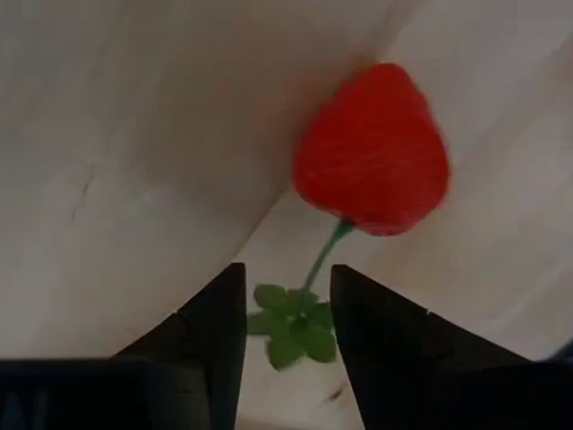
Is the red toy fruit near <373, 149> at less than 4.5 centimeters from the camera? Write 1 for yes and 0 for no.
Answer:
0
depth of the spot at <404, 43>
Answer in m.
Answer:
0.103
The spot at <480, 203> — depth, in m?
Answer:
0.143
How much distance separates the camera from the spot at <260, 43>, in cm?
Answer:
9.3
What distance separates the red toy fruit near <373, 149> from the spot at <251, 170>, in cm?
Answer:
3.9
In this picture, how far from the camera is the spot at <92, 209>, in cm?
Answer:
10.3
